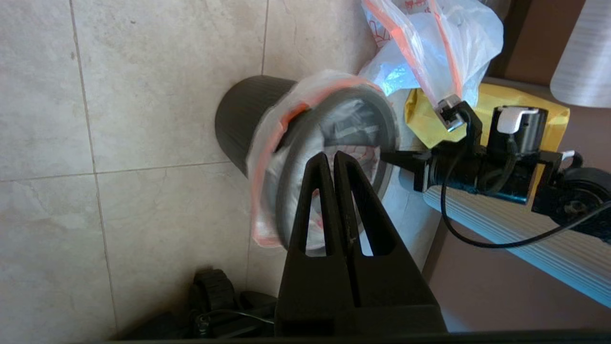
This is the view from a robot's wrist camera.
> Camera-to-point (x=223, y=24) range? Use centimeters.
approximately 56.5 cm
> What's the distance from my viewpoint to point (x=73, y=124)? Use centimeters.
approximately 50.1 cm
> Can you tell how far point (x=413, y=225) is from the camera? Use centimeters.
approximately 123.1 cm
